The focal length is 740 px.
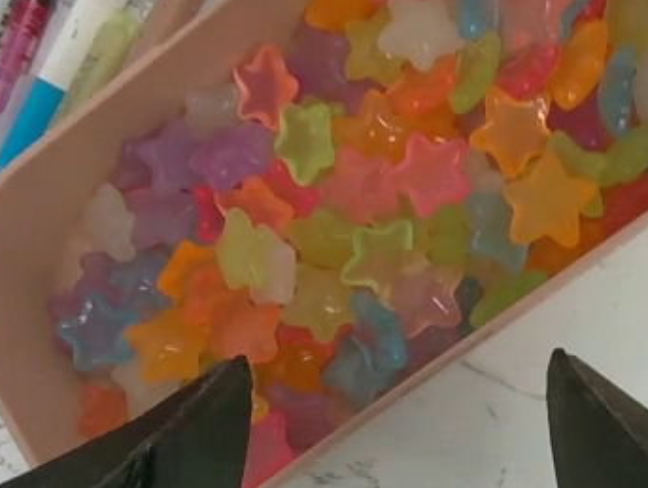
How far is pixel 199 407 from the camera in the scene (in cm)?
11.6

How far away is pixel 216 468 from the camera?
0.403 ft

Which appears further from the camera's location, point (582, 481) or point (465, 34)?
point (465, 34)

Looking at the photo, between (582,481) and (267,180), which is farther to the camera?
(267,180)

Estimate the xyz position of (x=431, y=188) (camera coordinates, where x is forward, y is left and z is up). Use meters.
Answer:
(0.183, -0.027, 0.014)

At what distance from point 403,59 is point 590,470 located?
0.115 meters

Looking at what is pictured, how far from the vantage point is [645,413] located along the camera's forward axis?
106mm

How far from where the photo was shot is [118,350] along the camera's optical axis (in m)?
0.203

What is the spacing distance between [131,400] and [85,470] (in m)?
0.111

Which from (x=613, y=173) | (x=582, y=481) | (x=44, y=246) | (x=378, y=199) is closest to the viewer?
(x=582, y=481)

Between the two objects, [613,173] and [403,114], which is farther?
[403,114]

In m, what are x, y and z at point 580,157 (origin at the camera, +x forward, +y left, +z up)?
(0.170, -0.061, 0.020)

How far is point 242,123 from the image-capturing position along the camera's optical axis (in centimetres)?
19.8

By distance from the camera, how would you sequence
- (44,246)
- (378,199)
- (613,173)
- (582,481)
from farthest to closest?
(44,246), (378,199), (613,173), (582,481)

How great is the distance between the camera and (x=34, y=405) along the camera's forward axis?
7.51 inches

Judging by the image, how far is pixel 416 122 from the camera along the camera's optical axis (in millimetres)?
187

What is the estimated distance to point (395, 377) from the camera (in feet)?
0.595

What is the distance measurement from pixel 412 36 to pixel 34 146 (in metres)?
0.097

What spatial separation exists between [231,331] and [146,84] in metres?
0.066

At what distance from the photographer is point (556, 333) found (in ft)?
0.622

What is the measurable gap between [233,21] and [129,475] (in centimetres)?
13.0

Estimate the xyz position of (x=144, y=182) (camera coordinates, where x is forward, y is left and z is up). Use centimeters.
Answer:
(20.7, 4.8, 1.6)

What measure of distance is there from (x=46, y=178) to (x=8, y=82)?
0.056 metres
